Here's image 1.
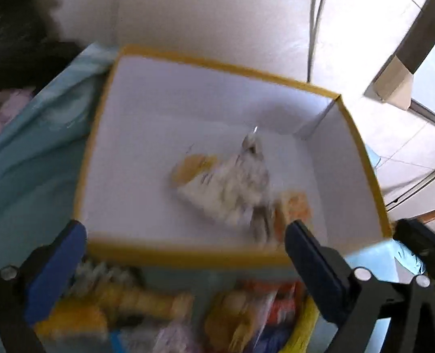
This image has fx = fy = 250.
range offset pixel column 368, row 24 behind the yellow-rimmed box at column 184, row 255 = 11.3 cm
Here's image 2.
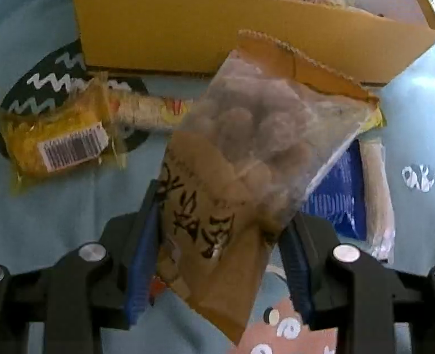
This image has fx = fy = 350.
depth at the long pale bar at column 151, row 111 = 27.7 cm
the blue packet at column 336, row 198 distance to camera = 28.0 cm
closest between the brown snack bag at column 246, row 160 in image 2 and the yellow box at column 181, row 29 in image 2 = the brown snack bag
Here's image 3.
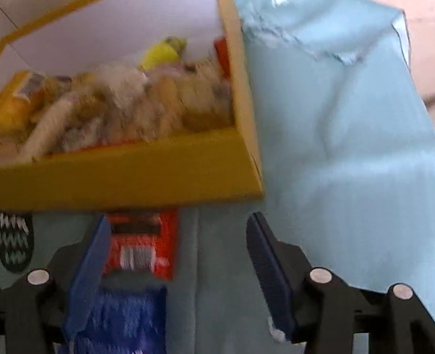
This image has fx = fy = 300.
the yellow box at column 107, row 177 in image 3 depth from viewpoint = 19.7 cm
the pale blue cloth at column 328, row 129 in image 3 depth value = 26.0 cm
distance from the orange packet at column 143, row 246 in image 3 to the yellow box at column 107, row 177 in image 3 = 7.6 cm
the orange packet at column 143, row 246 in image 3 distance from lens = 24.2 cm
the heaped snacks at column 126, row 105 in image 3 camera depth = 23.7 cm
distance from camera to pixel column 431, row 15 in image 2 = 26.0 cm
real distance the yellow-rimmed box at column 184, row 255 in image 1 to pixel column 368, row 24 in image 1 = 41.5 cm
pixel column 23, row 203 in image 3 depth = 26.3 cm
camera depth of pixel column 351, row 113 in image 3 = 25.8 cm
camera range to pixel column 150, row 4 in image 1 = 26.5 cm
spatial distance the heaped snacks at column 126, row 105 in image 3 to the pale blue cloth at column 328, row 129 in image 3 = 18.4 cm
